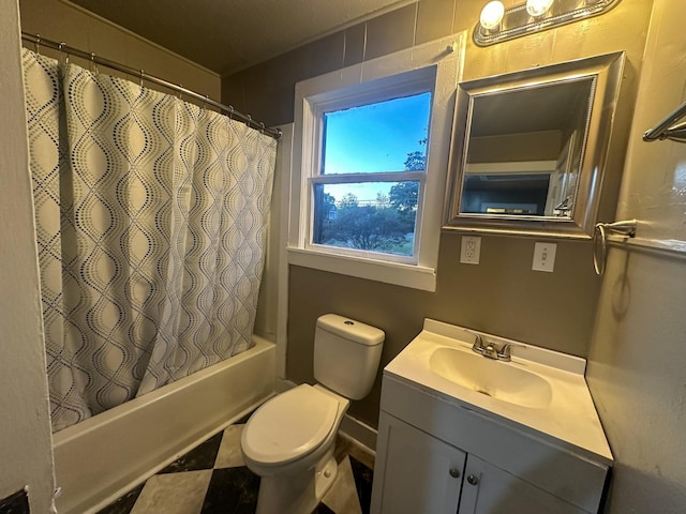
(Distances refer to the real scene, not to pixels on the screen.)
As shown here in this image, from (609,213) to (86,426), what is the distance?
7.15 ft

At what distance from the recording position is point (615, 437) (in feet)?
2.45

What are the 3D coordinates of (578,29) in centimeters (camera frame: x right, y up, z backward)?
(84, 81, -103)

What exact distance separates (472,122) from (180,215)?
1398mm

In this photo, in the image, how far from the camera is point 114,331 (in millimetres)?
1288

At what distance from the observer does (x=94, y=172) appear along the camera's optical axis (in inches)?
44.8

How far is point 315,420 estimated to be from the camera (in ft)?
4.08

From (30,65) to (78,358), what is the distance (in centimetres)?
110

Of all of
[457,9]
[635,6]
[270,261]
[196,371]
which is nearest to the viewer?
[635,6]

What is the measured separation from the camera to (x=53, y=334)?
112 cm

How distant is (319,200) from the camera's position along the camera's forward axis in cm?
185

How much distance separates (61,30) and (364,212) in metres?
1.78

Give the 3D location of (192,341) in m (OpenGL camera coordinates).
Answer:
(-0.83, -0.47, -1.60)

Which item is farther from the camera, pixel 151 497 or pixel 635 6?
pixel 151 497

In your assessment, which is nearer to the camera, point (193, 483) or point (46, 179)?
point (46, 179)

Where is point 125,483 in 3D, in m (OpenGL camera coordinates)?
(-0.98, -1.02, -1.31)

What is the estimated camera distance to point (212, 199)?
153 cm

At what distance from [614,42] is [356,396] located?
1741 millimetres

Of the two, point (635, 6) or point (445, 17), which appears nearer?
point (635, 6)

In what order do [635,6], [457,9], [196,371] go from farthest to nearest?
[196,371]
[457,9]
[635,6]

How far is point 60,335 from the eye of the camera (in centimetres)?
113

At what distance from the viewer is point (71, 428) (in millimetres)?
1179

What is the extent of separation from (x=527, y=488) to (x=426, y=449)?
0.97 ft
